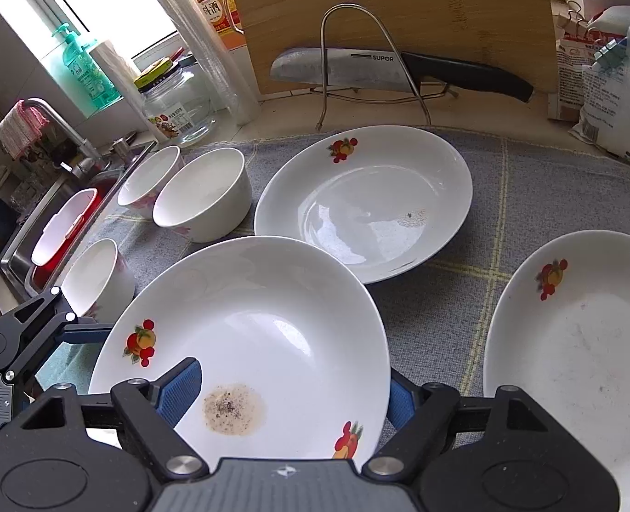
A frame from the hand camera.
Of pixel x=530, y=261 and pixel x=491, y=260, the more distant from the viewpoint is pixel x=491, y=260.
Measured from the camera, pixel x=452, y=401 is 3.2 in away.
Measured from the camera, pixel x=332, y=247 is 11.1 in away.
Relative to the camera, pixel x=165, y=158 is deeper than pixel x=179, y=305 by 9.8 in.
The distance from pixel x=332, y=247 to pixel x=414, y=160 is 4.4 in.
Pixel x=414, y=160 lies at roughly 11.7 in from the camera.
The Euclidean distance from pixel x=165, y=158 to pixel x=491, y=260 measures 16.6 in.
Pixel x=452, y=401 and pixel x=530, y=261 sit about 5.6 in from each other.
